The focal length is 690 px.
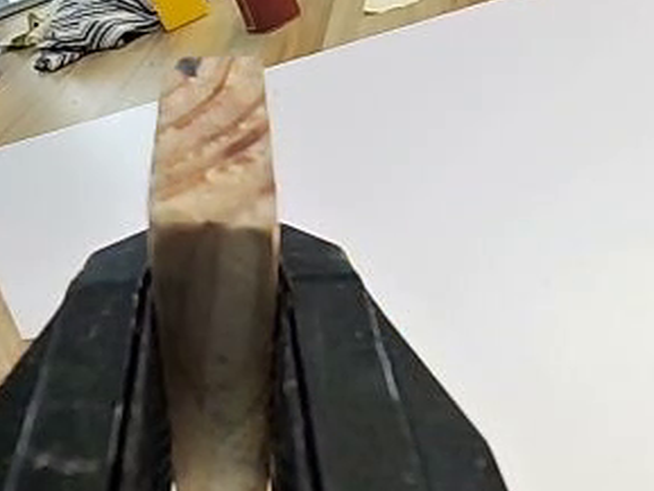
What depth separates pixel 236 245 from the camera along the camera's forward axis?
69 millimetres

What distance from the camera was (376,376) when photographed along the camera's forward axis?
6.7cm

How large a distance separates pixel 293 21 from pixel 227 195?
56.3 centimetres

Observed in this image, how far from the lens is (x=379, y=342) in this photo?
71 millimetres

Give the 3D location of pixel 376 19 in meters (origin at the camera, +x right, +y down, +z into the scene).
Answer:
(0.036, -0.173, 0.534)

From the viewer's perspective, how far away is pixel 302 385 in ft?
0.22

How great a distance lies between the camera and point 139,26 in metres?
0.73

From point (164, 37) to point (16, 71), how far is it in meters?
0.24

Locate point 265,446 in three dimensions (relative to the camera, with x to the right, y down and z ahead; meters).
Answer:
(-0.008, 0.025, 0.086)

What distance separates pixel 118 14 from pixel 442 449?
0.78 metres

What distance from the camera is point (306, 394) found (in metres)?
0.06

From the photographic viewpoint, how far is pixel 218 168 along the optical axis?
7.3 cm

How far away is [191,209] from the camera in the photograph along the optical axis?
0.222 feet

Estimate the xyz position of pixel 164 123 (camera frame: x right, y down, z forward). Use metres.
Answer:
(-0.019, -0.014, 0.078)

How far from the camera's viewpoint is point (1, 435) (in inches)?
2.25
